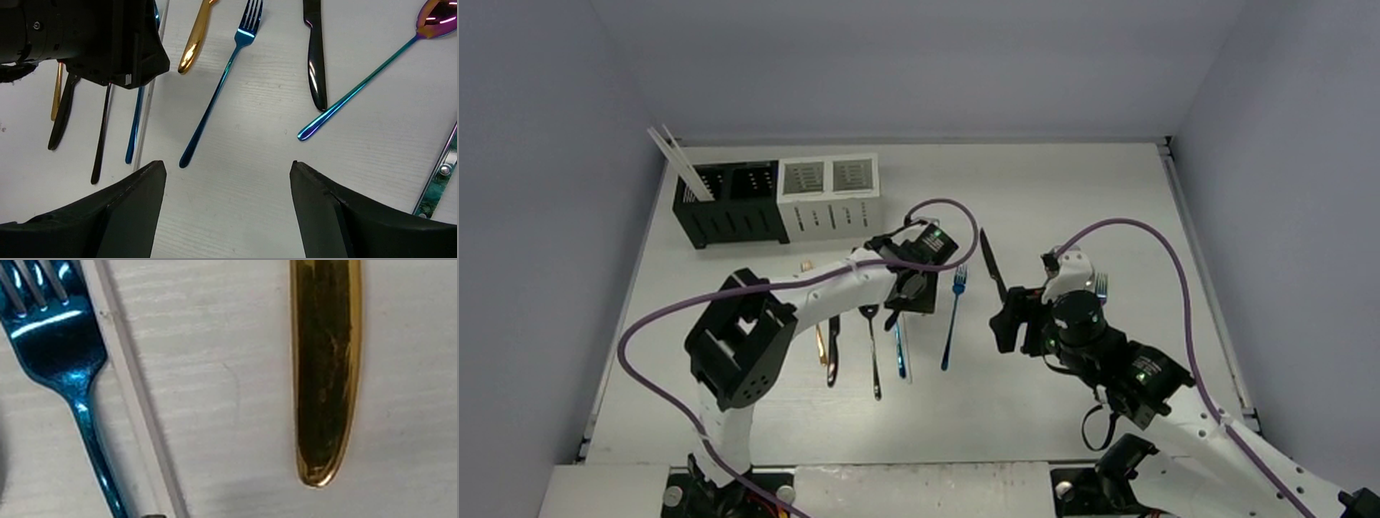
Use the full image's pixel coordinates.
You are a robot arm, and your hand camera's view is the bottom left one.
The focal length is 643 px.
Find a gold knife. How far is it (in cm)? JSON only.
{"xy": [321, 283], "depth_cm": 15.2}
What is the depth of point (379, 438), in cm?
17.1
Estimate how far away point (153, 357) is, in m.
0.162
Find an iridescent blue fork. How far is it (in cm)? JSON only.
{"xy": [51, 324], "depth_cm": 15.7}
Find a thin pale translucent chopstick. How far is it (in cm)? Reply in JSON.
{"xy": [141, 431], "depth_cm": 16.9}
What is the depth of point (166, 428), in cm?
17.0
